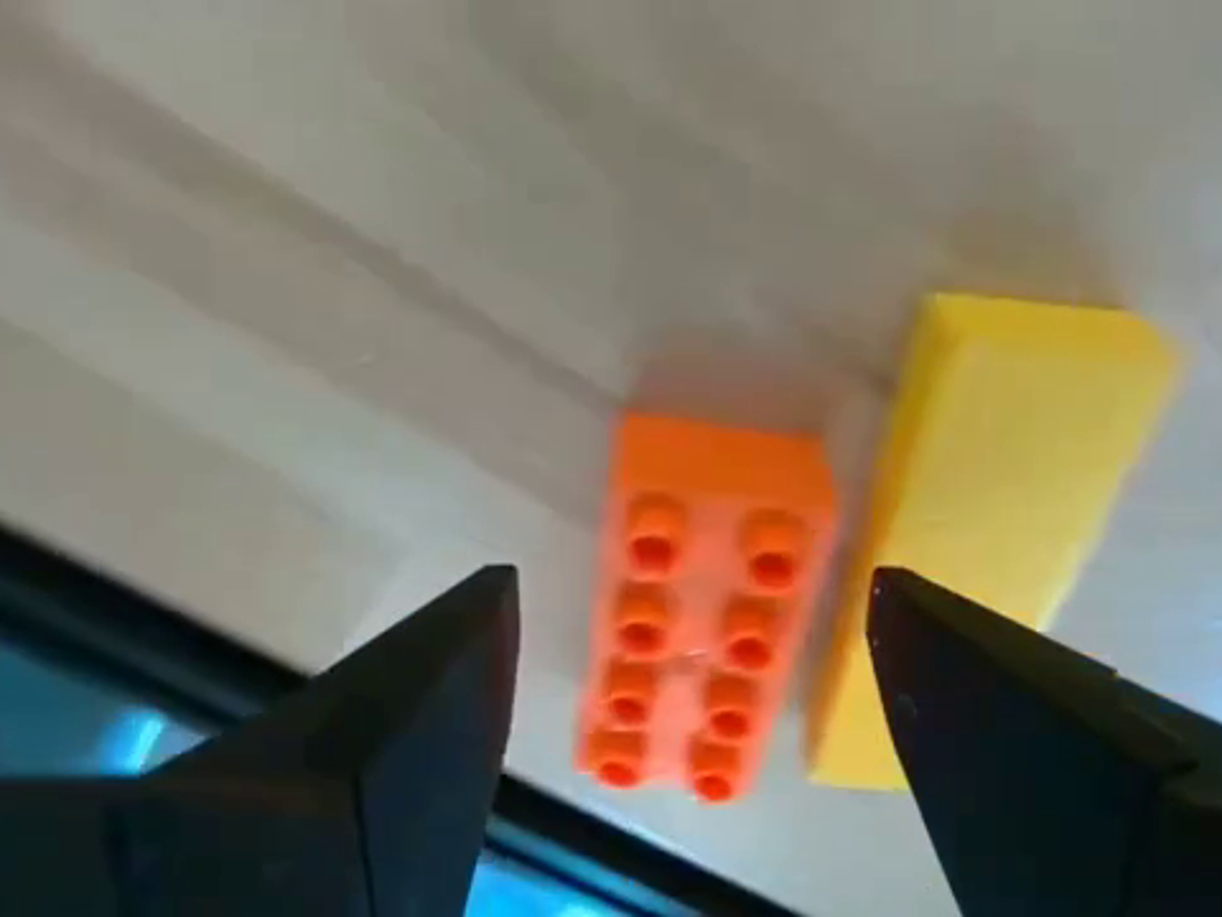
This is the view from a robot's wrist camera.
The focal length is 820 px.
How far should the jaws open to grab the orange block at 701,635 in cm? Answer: 2.9 centimetres, roughly.
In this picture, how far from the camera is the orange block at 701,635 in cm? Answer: Roughly 11.4 centimetres.
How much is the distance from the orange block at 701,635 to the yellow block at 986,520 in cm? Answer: Close to 4.1 centimetres.
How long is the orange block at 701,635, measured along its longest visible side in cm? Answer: 5.7 centimetres or so.
